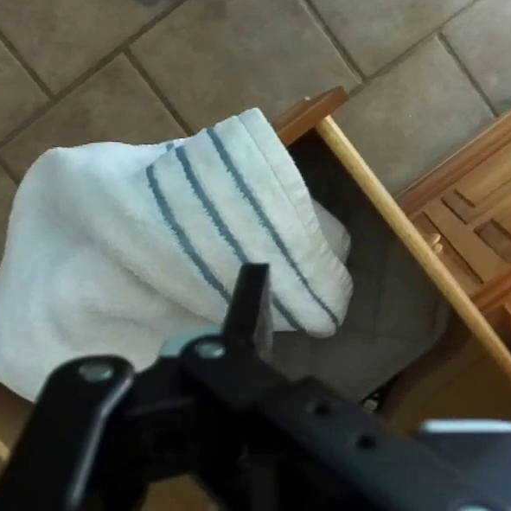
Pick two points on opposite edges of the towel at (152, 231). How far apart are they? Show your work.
Real size: about 13.6 cm
Endpoints: (134, 145), (175, 335)
Size in pixels = sqrt((175 - 134)^2 + (335 - 145)^2) = 194 px
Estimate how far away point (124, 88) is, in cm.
112.9
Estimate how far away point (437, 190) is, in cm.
105.2
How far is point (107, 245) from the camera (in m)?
0.40
